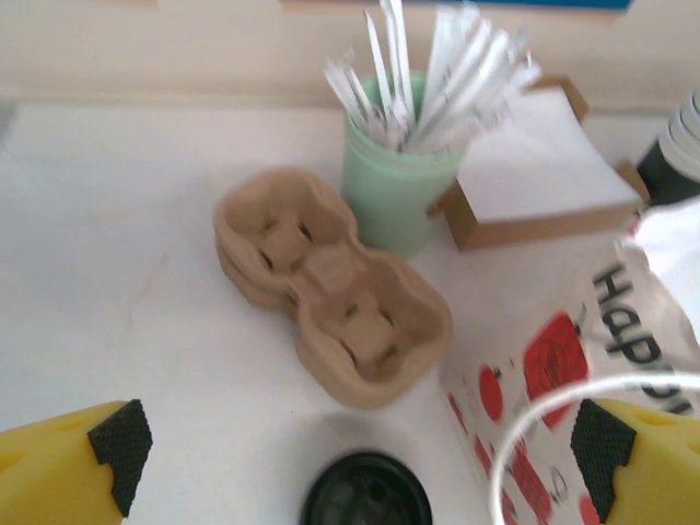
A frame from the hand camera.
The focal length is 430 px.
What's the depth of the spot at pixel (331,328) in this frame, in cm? Around 35.2 centimetres.
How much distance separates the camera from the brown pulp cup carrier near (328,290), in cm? Around 33.1 centimetres.
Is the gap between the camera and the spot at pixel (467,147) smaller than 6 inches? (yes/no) No.
